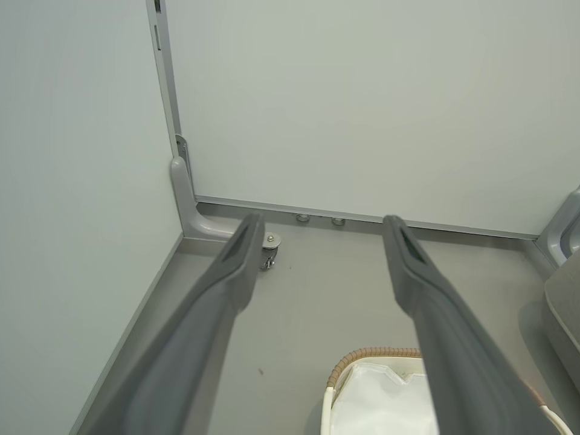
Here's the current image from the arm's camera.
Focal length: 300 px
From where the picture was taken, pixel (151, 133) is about 0.469 metres away.
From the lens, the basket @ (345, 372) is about 0.391 metres away.
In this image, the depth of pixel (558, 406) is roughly 0.482 metres.
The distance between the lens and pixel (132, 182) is 0.437 metres.
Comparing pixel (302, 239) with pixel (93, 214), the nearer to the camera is pixel (93, 214).
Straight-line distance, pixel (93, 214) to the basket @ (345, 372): 0.375 metres.
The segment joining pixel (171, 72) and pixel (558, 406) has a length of 0.957 metres.
